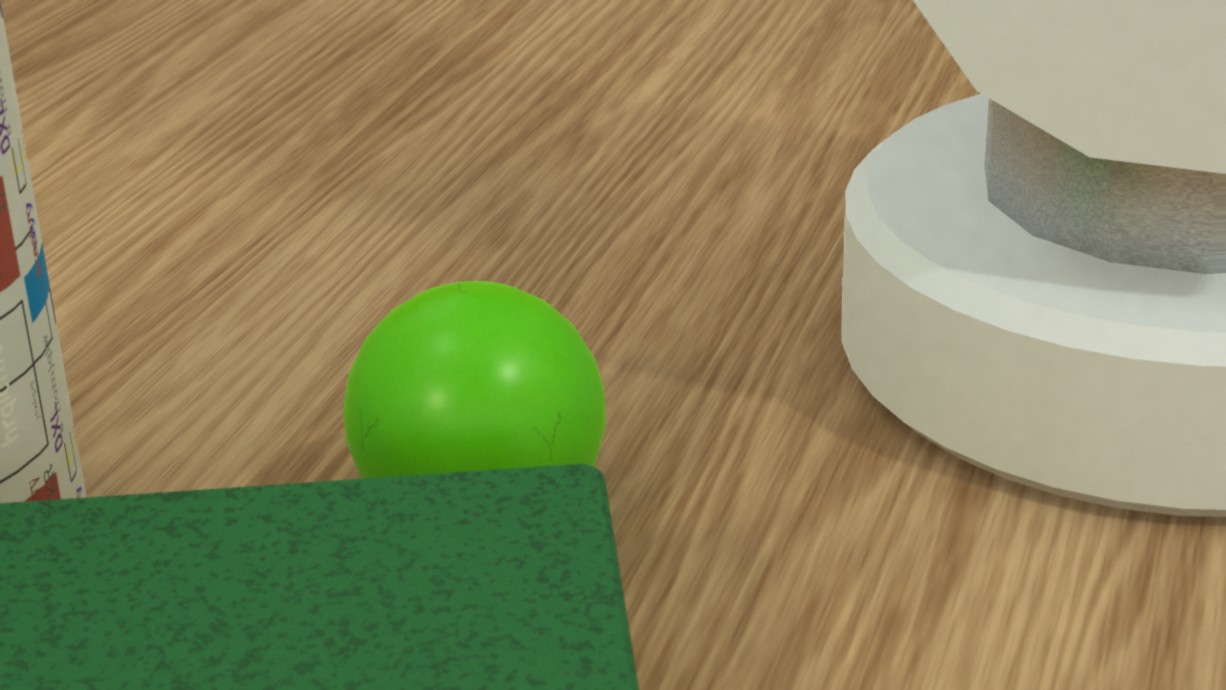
Input: If you measured straight from point <911, 356> to the ball at <472, 386> with a ruler, what would you get (cm)? Format: JSON
Output: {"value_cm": 8.5}
Input: Checking: how far is the ball at <472, 386> from my camera right now (cm)? Format: JSON
Output: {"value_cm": 31.4}
Input: Is point <77, 373> set back farther from the camera than point <1203, 233>? Format: JSON
Output: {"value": true}
Input: Give me the depth of point <936, 135>. Use cm. Format: JSON
Output: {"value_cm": 40.0}
